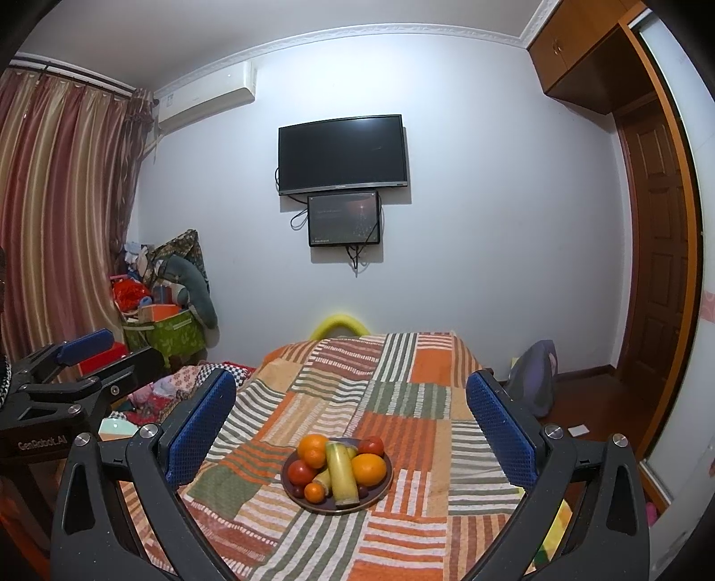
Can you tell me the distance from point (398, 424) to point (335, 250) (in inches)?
46.04

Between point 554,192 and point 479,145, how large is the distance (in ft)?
1.902

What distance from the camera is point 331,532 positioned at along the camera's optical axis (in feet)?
0.955

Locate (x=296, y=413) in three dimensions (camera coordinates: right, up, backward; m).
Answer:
(-0.128, -0.281, -0.615)

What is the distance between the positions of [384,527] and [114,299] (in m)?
1.969

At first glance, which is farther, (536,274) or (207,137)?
(207,137)

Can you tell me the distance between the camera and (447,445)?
1.531 ft

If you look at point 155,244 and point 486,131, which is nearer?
point 486,131

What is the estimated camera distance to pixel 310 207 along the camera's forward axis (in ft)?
4.828

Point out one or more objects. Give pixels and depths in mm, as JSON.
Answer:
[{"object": "patchwork-covered table", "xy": [402, 393], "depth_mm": 671}, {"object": "long yellow-green stalk", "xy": [342, 474], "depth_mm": 361}, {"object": "backpack", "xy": [534, 380], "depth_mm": 1247}, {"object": "dark round plate", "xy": [380, 494], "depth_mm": 351}]

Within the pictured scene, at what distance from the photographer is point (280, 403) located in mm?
649

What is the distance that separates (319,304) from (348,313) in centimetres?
18.1

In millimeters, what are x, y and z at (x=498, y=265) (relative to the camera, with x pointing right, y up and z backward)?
(873, 180, -1448)

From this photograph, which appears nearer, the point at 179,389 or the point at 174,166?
the point at 179,389

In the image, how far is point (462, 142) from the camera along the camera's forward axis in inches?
52.92

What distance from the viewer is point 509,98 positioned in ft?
3.990

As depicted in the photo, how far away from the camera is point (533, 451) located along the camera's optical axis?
0.203ft

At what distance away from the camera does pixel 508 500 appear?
301 mm
